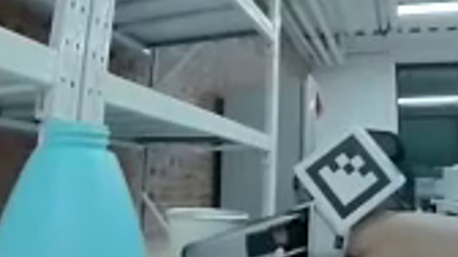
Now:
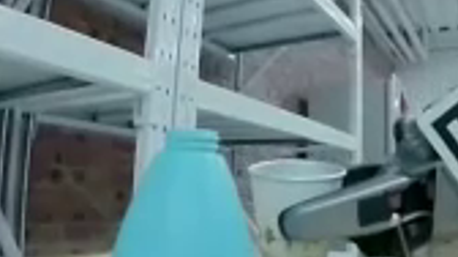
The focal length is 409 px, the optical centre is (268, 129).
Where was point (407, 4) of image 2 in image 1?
[325, 7]
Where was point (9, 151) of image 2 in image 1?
out of view
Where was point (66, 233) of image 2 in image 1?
out of view
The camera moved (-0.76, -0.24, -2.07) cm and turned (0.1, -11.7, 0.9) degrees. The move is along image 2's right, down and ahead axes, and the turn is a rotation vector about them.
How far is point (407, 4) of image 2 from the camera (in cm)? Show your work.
In image 1: (325, 7)
Lens distortion: too large to triangulate
Depth by eye ≈ 438.9 cm
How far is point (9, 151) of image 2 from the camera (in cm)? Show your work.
In image 1: out of view, so can't triangulate
Depth by eye ≈ 94.3 cm
